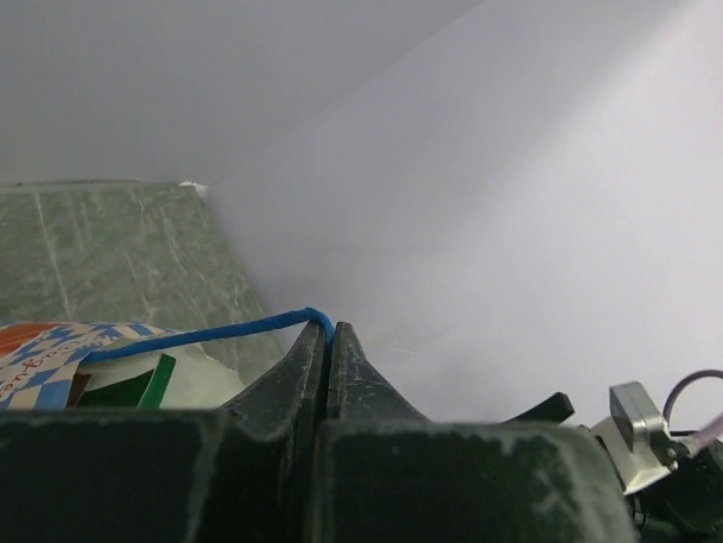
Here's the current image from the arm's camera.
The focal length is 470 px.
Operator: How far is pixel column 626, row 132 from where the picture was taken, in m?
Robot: 0.715 meters
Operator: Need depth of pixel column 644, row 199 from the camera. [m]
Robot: 0.727 meters
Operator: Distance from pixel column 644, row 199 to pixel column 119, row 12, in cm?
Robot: 73.7 centimeters
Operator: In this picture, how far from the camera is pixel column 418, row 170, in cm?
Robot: 80.8 centimeters
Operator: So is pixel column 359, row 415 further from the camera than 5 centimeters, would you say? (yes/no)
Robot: yes
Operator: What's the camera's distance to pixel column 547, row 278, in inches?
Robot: 31.1 inches
